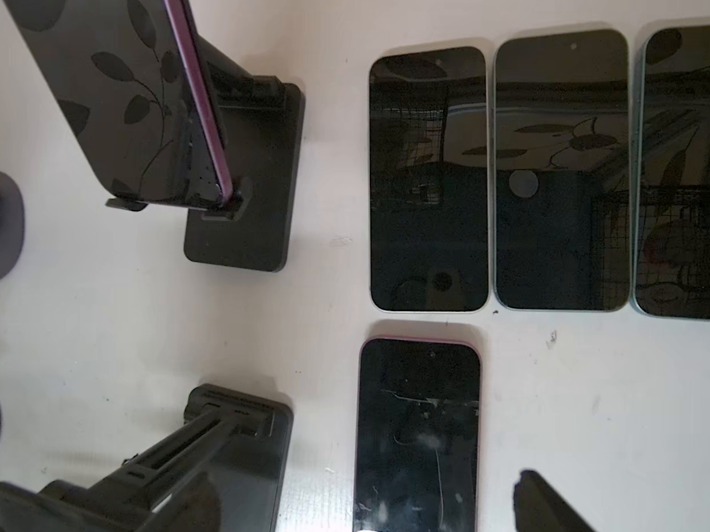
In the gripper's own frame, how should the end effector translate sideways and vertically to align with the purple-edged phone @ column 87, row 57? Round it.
11 centimetres to the left / 9 centimetres up

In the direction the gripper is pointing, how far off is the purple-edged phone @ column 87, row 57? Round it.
~11 centimetres

